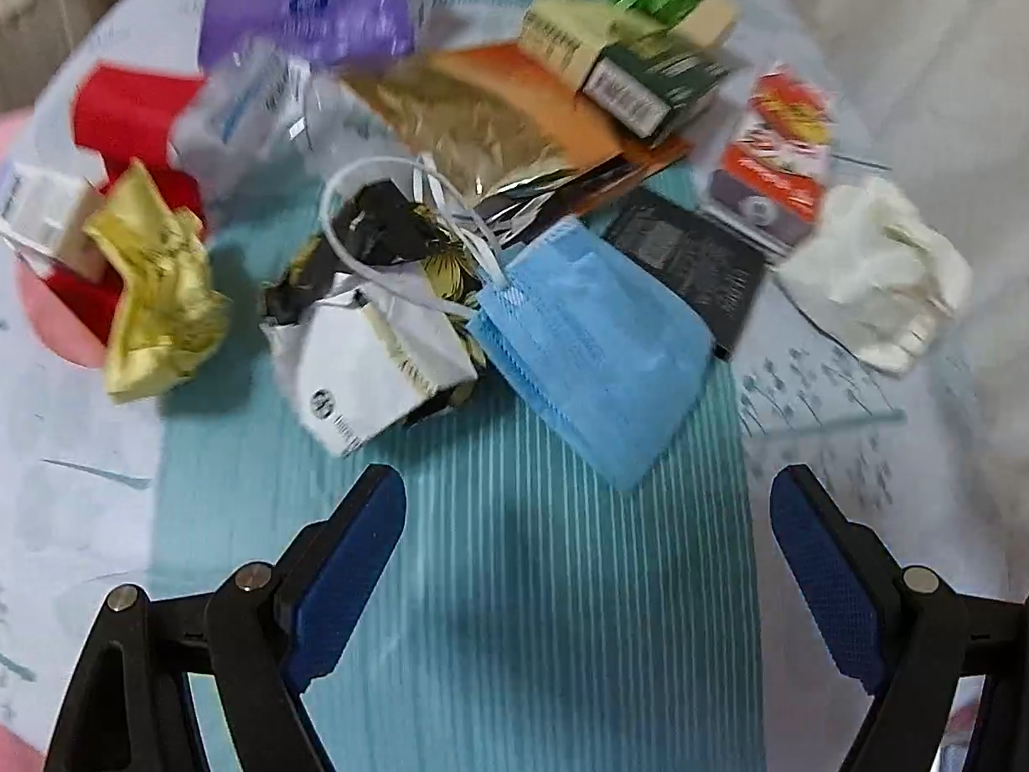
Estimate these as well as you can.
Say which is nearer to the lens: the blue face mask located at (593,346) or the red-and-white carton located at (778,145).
The blue face mask.
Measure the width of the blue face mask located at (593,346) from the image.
0.06 m.
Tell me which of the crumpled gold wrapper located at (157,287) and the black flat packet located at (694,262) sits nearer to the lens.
The crumpled gold wrapper.
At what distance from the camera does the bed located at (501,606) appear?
0.14 m.
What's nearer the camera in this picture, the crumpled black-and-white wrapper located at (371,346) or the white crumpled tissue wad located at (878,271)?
The crumpled black-and-white wrapper.
